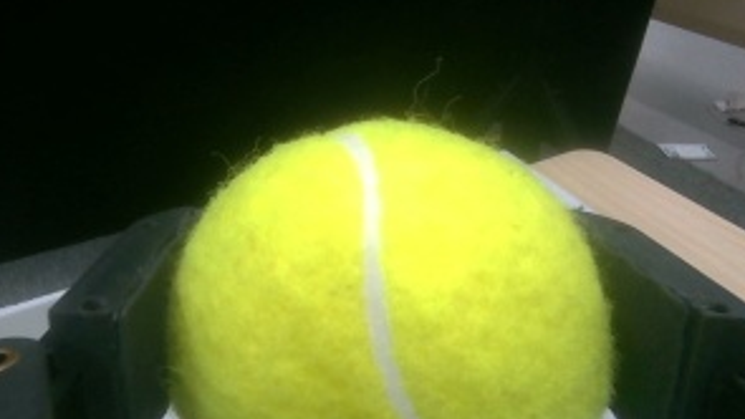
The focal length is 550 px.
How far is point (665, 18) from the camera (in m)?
1.62
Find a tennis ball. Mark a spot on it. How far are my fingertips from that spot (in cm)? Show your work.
Where the fingertips would meet: pixel (370, 236), depth ≈ 11.2 cm
Tennis ball: pixel (390, 316), depth ≈ 6.4 cm
Ahead = object depth − fingertip depth = 6.4 − 11.2 = -4.8 cm
Right of the fingertips ≈ -0.2 cm
Down from the fingertips ≈ 0.7 cm
Straight-line distance = √(ahead² + right² + down²) = √((-4.8)² + (-0.2)² + 0.7²) = 4.9 cm
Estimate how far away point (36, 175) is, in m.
1.00
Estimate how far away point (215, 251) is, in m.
0.07
